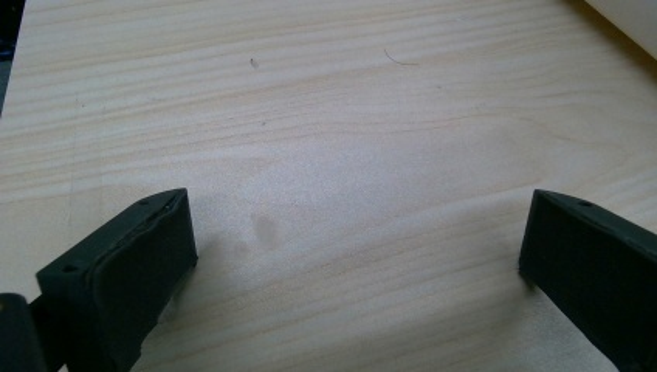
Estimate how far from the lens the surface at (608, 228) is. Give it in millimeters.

63

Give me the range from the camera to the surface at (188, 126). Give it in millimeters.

117

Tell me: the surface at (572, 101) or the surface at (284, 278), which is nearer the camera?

surface at (284, 278)

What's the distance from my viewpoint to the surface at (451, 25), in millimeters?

137

